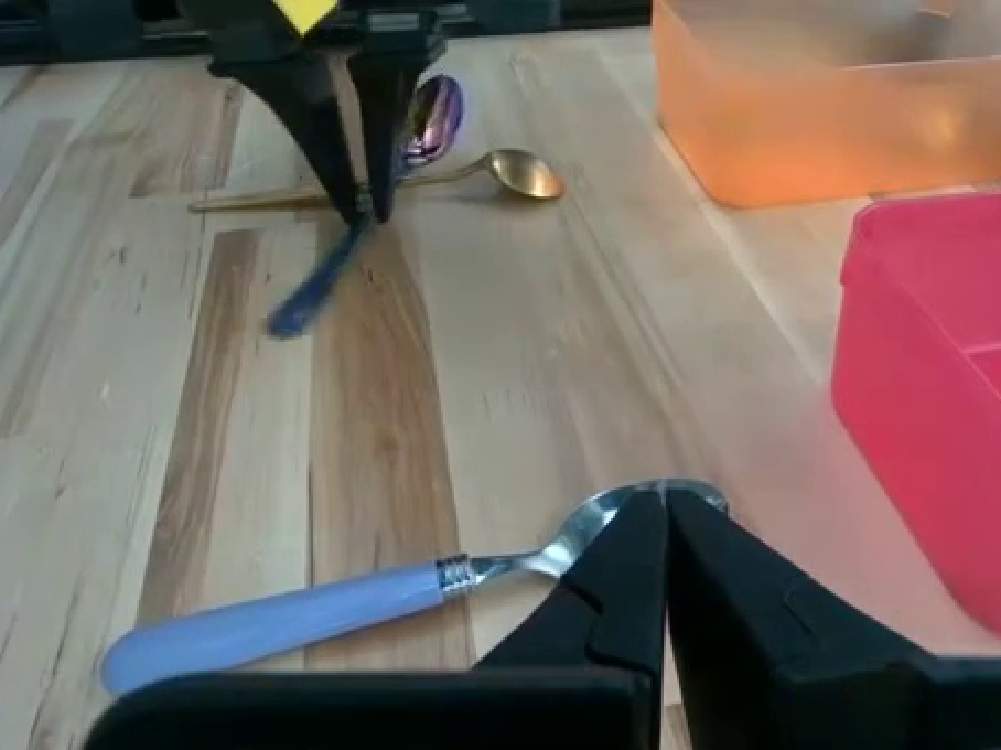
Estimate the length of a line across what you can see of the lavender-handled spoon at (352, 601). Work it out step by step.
True size ≈ 17.5 cm
Opposite edges: (99, 675), (719, 495)
Size in pixels = √((719 - 99)² + (675 - 495)²) = 646 px
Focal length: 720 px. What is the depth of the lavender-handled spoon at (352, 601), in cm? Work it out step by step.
Distance = focal length · true size / size in pixels = 720 · 17.5 / 646 = 19.5 cm
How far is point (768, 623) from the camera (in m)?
0.07
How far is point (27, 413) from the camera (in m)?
0.24
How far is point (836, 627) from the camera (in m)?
0.06
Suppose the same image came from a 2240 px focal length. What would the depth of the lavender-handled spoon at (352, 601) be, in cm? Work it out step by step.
Distance = focal length · true size / size in pixels = 2240 · 17.5 / 646 = 60.7 cm
